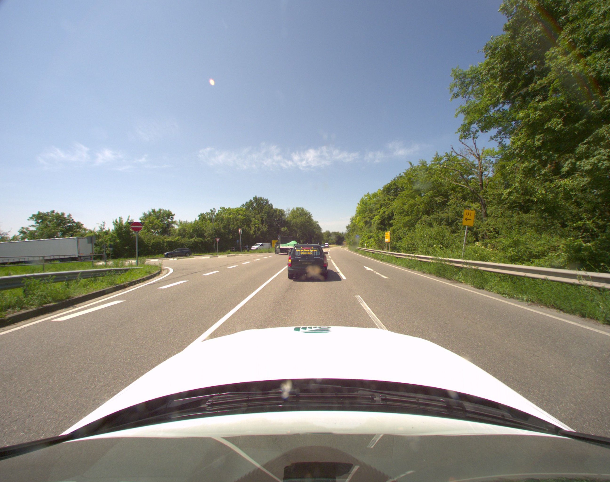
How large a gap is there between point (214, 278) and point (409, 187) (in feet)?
59.4

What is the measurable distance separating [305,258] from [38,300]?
714cm

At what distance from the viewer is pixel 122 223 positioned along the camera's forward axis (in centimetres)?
4016

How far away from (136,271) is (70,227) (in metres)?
50.3

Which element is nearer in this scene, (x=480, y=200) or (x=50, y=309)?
(x=50, y=309)

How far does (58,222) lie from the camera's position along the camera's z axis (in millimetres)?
43489

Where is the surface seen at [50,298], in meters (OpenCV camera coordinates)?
(-6.34, 1.43, 5.59)

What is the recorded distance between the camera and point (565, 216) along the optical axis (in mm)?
9772

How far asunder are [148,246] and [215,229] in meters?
12.2

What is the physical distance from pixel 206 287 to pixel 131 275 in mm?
4661

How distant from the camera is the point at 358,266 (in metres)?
14.0

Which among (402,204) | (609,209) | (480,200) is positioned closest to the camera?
(609,209)

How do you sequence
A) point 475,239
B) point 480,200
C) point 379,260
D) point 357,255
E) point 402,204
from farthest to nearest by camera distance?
point 357,255 → point 402,204 → point 379,260 → point 480,200 → point 475,239

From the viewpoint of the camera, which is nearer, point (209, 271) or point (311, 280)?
point (311, 280)

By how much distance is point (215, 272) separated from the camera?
11.6 m

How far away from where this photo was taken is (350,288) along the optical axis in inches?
292

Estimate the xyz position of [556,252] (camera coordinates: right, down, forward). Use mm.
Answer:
(8543, 440, 7898)

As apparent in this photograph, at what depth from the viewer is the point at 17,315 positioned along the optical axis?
184 inches

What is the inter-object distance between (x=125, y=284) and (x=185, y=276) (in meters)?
2.47

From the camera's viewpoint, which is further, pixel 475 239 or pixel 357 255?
pixel 357 255

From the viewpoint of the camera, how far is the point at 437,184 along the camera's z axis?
18.5 m

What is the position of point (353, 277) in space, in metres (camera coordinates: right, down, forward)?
(1.88, 1.57, 9.68)

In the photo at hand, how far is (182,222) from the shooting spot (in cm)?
4849
